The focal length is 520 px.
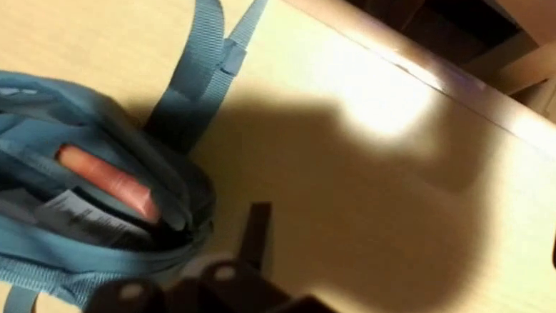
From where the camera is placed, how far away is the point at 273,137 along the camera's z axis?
421 millimetres

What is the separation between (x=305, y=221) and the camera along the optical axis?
0.43 meters

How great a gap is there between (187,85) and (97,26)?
0.09 metres

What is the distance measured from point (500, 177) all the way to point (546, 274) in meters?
0.09

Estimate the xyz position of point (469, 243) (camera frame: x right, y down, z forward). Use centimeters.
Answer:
(15.6, 7.1, 41.5)

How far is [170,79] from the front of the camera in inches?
16.69

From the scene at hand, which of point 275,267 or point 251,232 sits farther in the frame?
point 275,267

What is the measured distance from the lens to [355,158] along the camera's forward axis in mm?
416

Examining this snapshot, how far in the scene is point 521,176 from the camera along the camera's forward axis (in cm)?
40.5

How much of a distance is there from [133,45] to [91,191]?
12.6 centimetres

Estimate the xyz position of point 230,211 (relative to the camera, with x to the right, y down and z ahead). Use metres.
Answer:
(-0.039, 0.045, 0.432)

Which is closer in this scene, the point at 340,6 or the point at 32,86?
the point at 32,86

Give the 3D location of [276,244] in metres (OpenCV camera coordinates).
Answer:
(-0.001, 0.073, 0.431)

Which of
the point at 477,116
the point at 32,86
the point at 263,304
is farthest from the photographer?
the point at 477,116

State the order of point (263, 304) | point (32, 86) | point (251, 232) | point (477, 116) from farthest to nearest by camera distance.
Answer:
point (477, 116)
point (32, 86)
point (251, 232)
point (263, 304)

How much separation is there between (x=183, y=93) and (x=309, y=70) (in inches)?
3.94

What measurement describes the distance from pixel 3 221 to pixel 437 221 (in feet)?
1.00

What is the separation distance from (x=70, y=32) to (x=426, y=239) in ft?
1.08

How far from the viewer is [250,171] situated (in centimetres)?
42.6

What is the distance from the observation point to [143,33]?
1.385ft

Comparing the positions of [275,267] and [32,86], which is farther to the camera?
[275,267]

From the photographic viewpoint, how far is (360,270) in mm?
427

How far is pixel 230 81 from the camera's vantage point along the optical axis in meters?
0.42
